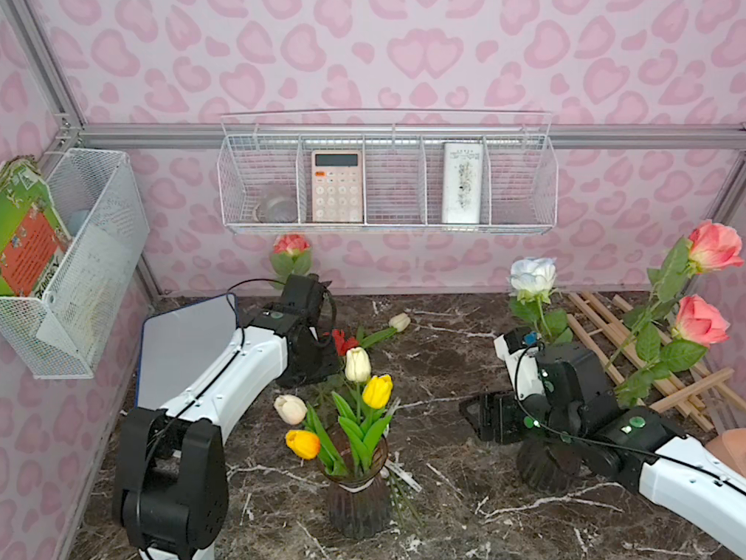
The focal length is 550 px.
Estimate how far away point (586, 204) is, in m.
1.11
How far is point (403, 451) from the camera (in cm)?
98.6
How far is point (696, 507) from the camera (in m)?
0.51
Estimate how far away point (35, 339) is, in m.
0.79
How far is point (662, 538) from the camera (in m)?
0.88
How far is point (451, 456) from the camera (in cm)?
97.5
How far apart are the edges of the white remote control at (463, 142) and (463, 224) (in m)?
0.14
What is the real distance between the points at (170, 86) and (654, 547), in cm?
108.8
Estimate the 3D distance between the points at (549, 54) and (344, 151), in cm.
36.7
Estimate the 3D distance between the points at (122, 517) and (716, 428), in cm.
98.3
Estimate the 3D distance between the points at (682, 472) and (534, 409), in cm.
19.6
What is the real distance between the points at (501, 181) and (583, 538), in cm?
64.0
